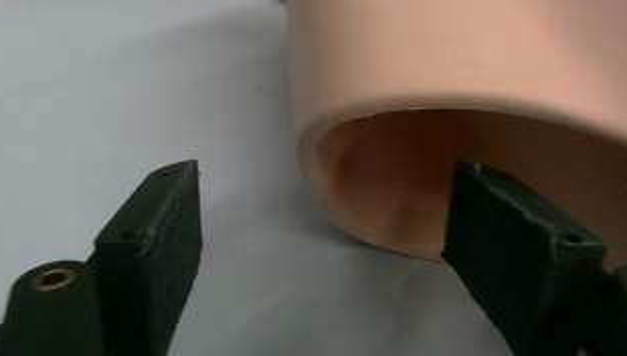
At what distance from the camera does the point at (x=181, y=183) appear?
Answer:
~8.8 cm
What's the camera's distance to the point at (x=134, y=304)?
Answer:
~6.9 cm
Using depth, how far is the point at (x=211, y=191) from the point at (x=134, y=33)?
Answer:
~10.1 cm
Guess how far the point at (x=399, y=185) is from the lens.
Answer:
~14.5 cm
